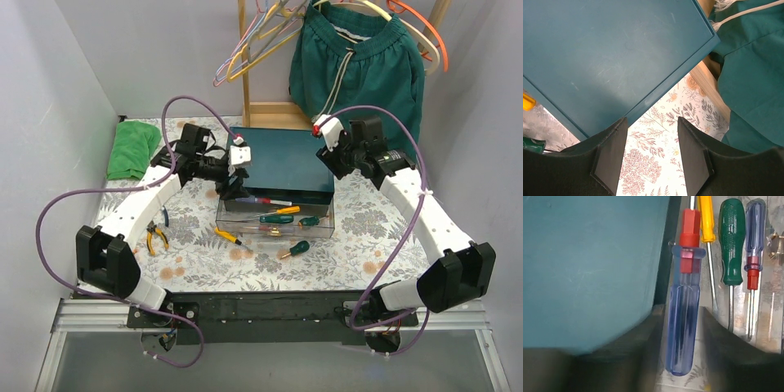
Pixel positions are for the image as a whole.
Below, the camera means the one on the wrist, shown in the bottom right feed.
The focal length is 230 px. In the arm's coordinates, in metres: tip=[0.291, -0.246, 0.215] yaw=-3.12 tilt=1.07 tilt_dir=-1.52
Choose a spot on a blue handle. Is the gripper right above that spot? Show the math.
Blue handle: pixel (683, 293)
Going straight down, the gripper lands at: (681, 310)
Offset right in the image ≈ 0.001 m
Offset up in the image ≈ 0.009 m
Image right, in the arm's axes = (cos(yaw), sin(yaw)) = (cos(-3.12), sin(-3.12)) = (-1.000, -0.022)
Image up, in the arm's axes = (-sin(yaw), cos(yaw)) = (0.022, -1.000)
Move = offset right × image right + offset up × image up = 0.001 × (-1.000, -0.022) + 0.009 × (0.022, -1.000) = (-0.001, -0.009) m
Target = tip + move = (0.291, -0.246) + (-0.001, -0.009) = (0.290, -0.255) m
Distance to move = √((-0.001)² + (-0.009)²) = 0.009 m
Lined up (within 0.02 m)? 0.009 < 0.02, so yes
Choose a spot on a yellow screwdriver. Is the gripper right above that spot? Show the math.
Yellow screwdriver: pixel (705, 209)
Going straight down, the gripper lands at: (681, 310)
Offset right in the image ≈ 0.022 m
Offset up in the image ≈ 0.122 m
Image right, in the arm's axes = (cos(yaw), sin(yaw)) = (cos(-3.12), sin(-3.12)) = (-1.000, -0.022)
Image up, in the arm's axes = (-sin(yaw), cos(yaw)) = (0.022, -1.000)
Move = offset right × image right + offset up × image up = 0.022 × (-1.000, -0.022) + 0.122 × (0.022, -1.000) = (-0.019, -0.122) m
Target = tip + move = (0.291, -0.246) + (-0.019, -0.122) = (0.272, -0.368) m
Distance to move = √((-0.019)² + (-0.122)²) = 0.123 m
Lined up (within 0.02 m)? 0.123 ≥ 0.02, so no
